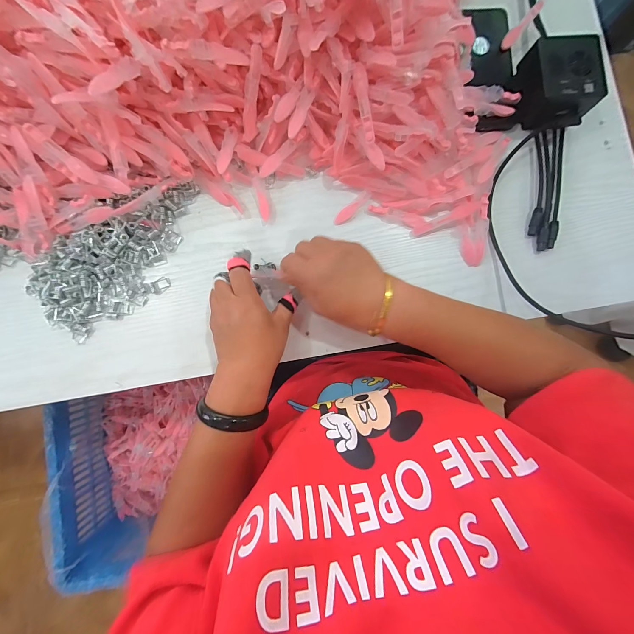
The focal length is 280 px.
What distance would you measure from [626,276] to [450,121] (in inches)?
11.41

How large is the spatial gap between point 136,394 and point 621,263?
3.262 ft

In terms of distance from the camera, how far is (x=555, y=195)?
1.135ft

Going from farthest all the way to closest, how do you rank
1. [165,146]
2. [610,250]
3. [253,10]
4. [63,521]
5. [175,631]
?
[63,521] → [610,250] → [165,146] → [253,10] → [175,631]

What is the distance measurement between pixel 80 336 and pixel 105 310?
42mm

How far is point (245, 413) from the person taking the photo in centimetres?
27.5

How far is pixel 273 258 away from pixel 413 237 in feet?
0.577

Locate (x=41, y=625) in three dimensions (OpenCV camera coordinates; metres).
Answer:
(-1.029, 1.155, 1.056)

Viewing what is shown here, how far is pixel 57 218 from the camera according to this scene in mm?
320

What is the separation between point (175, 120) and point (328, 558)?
1.433 feet

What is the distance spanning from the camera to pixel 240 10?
0.261 metres

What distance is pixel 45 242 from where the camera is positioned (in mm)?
329

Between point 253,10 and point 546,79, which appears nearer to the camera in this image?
point 253,10

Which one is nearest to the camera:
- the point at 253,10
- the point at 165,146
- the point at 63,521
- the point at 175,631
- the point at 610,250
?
the point at 175,631

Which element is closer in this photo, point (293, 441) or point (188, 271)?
point (293, 441)

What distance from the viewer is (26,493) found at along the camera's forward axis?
3.557ft

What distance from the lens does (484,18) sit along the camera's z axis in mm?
375

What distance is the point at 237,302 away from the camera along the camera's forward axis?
0.277m

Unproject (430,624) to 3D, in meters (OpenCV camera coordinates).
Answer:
(0.062, 0.167, 0.154)

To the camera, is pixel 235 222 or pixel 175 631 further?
pixel 235 222

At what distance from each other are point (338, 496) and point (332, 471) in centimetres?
1.9

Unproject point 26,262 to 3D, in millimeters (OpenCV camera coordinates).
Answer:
(-350, -66, 341)

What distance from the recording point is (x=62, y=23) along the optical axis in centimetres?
24.7
